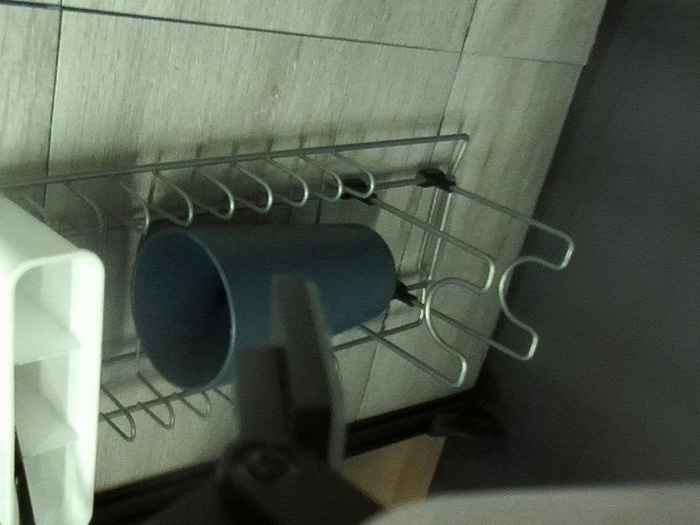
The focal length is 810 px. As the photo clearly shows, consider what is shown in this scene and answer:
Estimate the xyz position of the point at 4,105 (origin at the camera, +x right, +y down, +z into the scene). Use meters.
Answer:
(-0.166, -0.076, 0.381)

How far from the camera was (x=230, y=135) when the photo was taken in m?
0.49

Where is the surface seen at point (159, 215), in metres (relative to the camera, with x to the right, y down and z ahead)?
(-0.110, -0.028, 0.469)

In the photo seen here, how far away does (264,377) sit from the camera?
5.17 inches

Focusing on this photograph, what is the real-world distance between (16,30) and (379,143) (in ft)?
0.88

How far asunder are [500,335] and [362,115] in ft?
1.10

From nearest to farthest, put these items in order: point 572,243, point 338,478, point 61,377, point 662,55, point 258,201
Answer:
point 338,478 → point 61,377 → point 258,201 → point 662,55 → point 572,243

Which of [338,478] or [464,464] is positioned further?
[464,464]

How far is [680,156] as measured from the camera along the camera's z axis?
708 millimetres

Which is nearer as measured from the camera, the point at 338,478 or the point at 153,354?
the point at 338,478

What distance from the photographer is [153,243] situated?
446mm

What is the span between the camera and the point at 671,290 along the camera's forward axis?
721 mm

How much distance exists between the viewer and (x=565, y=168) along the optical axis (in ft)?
2.52

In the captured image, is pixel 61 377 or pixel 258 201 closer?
pixel 61 377

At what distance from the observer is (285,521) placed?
0.10 metres

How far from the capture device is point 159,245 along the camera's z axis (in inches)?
17.69

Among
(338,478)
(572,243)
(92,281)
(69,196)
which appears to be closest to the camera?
(338,478)

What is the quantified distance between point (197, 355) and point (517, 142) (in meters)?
0.35

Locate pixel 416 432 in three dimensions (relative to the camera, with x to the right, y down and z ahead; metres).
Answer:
(0.057, 0.150, 0.736)

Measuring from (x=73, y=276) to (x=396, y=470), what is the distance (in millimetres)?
495

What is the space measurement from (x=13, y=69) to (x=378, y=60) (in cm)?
24.6

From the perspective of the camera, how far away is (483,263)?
72.5 centimetres

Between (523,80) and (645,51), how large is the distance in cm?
12.1
